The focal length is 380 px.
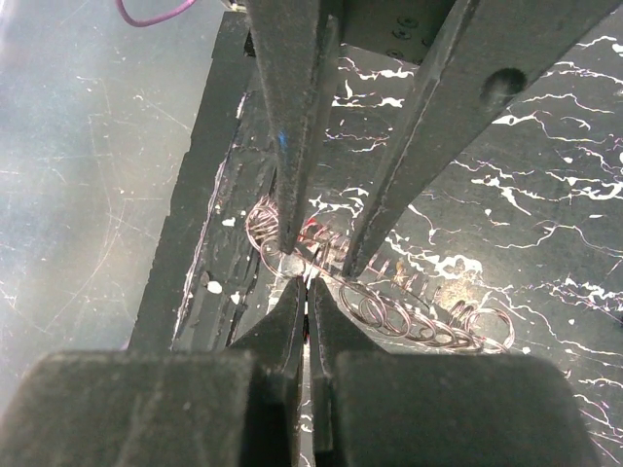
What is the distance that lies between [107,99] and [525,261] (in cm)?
54.0

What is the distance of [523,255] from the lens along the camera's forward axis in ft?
1.206

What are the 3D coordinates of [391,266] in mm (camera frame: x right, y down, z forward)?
(82, 30, 394)

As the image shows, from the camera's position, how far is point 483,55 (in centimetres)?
7.3

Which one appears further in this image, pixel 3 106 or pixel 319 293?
pixel 3 106

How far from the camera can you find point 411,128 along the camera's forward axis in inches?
3.61

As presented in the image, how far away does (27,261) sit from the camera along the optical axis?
50.1 centimetres

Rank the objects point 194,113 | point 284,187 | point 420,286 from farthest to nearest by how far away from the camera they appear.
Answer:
point 194,113 → point 420,286 → point 284,187

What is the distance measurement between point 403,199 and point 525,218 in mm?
322

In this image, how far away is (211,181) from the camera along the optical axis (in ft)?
1.483

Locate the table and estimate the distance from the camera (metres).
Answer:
(546,195), 0.370 metres

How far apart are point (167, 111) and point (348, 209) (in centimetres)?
26.6

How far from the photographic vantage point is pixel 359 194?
411 mm

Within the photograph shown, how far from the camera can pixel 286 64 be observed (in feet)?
0.288

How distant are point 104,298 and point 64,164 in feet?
0.633

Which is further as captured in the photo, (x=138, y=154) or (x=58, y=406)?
(x=138, y=154)

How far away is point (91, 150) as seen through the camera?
19.69 inches

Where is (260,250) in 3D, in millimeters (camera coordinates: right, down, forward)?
(-59, 15, 435)
